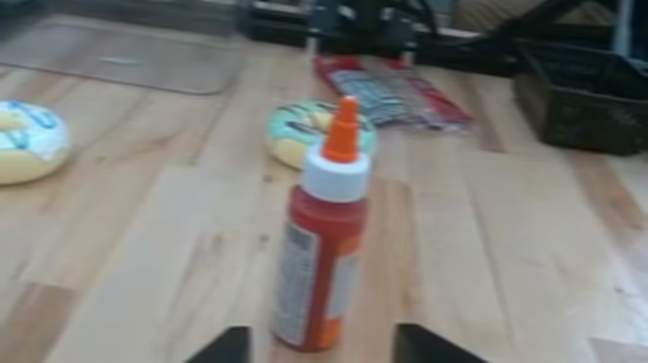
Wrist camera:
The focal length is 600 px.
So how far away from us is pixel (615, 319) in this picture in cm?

34.3 centimeters

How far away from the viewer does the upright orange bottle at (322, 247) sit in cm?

25.1 centimeters

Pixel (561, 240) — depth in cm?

41.2 centimeters

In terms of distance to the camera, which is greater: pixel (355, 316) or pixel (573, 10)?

Pixel (573, 10)

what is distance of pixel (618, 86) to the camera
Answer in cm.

61.9 centimeters

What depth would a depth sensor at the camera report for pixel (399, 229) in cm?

39.3 centimeters

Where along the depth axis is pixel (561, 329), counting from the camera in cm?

32.8 centimeters

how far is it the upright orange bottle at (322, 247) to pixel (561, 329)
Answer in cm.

16.0 centimeters

